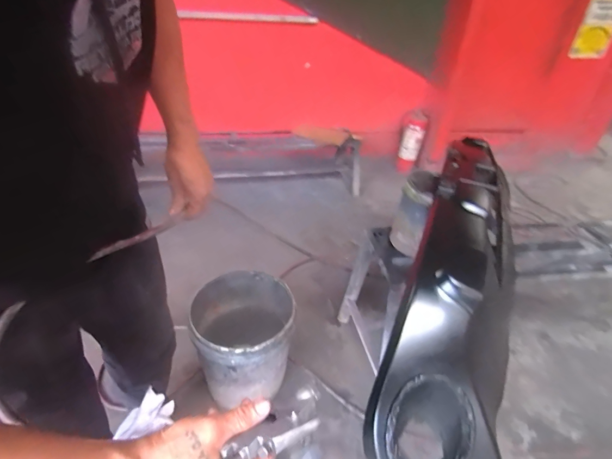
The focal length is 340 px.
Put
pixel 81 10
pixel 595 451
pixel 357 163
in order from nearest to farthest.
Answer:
pixel 81 10 → pixel 595 451 → pixel 357 163

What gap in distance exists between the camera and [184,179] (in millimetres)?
559

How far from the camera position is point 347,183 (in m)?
2.25

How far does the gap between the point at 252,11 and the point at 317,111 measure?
71.7 centimetres

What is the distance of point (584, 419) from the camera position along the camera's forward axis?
1.15 m

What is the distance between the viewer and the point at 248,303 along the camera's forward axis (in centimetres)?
111.6

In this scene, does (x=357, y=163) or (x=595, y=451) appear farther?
(x=357, y=163)

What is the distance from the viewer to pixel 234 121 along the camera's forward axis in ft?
8.08

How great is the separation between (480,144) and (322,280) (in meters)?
0.84

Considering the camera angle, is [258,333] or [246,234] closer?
[258,333]

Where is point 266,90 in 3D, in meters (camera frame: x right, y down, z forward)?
(-0.280, -0.982, 2.385)

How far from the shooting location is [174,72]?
1.648 feet

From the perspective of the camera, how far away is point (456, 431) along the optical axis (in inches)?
21.20

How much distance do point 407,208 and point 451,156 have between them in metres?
0.23

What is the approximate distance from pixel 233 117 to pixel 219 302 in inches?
68.20

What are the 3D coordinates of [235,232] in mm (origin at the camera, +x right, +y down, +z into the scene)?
(-352, 15, 1701)

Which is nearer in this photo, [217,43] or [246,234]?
[246,234]

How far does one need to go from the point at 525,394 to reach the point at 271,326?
2.992 feet

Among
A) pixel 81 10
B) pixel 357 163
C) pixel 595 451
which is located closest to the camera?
pixel 81 10

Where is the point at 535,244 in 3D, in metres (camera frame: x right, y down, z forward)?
(0.749, 0.049, 1.106)

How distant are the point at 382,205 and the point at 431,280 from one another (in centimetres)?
146.0

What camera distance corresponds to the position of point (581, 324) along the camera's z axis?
1.48 meters

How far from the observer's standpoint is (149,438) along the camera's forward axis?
325 millimetres
